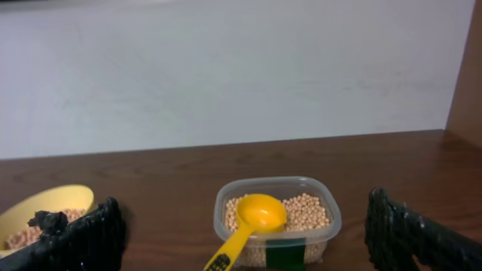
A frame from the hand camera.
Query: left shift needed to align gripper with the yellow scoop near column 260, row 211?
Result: no
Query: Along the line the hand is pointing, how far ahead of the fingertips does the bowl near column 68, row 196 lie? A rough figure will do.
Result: ~0.22 m
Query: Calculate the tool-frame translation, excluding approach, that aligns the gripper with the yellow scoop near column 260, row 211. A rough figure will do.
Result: right: 0.03 m; down: 0.16 m
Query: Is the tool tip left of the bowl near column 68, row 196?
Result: no
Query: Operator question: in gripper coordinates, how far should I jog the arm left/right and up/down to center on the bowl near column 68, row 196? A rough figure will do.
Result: left: 0.26 m; down: 0.17 m
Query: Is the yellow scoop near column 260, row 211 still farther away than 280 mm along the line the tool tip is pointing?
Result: no
